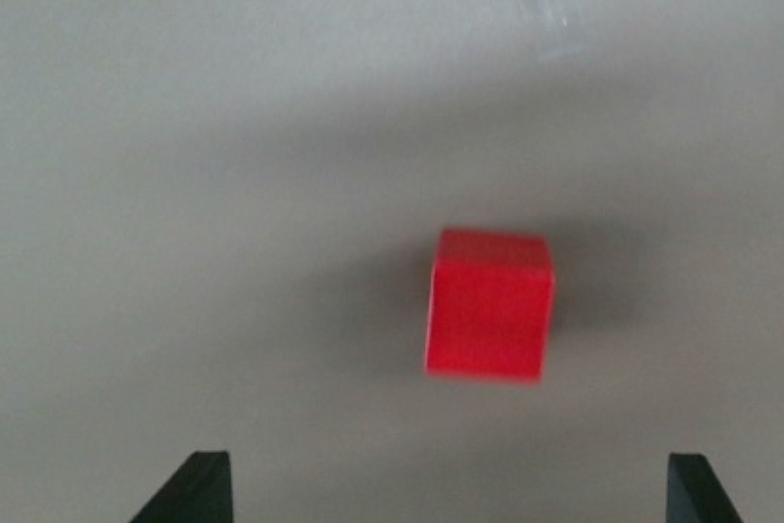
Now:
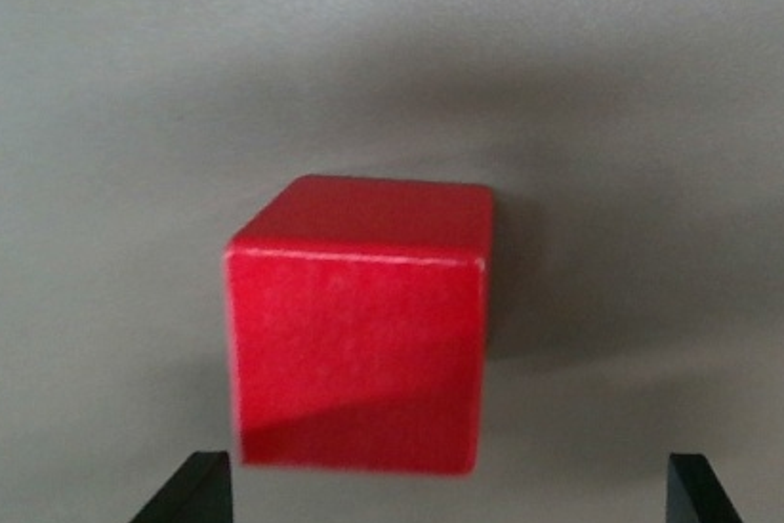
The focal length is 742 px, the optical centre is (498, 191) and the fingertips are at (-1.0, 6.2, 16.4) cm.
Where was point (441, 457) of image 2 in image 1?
[524, 372]
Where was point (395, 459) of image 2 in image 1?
[503, 372]
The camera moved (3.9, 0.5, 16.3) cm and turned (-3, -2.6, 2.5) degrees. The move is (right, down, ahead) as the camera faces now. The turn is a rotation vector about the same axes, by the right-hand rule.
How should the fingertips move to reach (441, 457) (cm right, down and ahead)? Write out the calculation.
In image 1: (524, 372)
Lens distortion: small
Without the rotation = (524, 372) rotated by (3, 2.6, -2.5) degrees = (564, 330)
Parallax in y = 330 - 457 = -127 px
Pixels from centre = 330 - 191 = 139 px
Depth = (focal length · move down - pixels from centre · move ahead) / parallax = (742 · 0.5 - 139 · 16.3) / (-127) = (371 - 2265.7) / (-127) = -1894.7 / (-127) = 14.9 cm
Right of the camera = (x - centre x) · depth / focal length = (441 - 498) · 14.9 / 742 = -1.1 cm
Down from the camera = (y - centre y) · depth / focal length = (457 - 191) · 14.9 / 742 = 5.3 cm
Offset = (right, down, depth) - fingertips = (-1.1, 5.3, 14.9) - (-1.0, 6.2, 16.4) = (-0.1, -0.9, -1.5) cm
If I closed now, would that point be between the fingertips? yes
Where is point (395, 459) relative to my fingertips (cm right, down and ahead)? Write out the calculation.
In image 1: (503, 372)
Lens distortion: small
Without the rotation = (503, 372) rotated by (3, 2.6, -2.5) degrees = (543, 330)
Parallax in x = 543 - 395 = 148 px
Pixels from centre = 543 - 498 = 45 px
Depth = (focal length · move right - pixels from centre · move ahead) / parallax = (742 · 3.9 - 45 · 16.3) / 148 = (2893.8 - 733.5) / 148 = 2160.3 / 148 = 14.6 cm
Right of the camera = (x - centre x) · depth / focal length = (395 - 498) · 14.6 / 742 = -2.0 cm
Down from the camera = (y - centre y) · depth / focal length = (459 - 191) · 14.6 / 742 = 5.3 cm
Offset = (right, down, depth) - fingertips = (-2.0, 5.3, 14.6) - (-1.0, 6.2, 16.4) = (-1.0, -0.9, -1.8) cm
If I closed now, would that point be between the fingertips? maybe
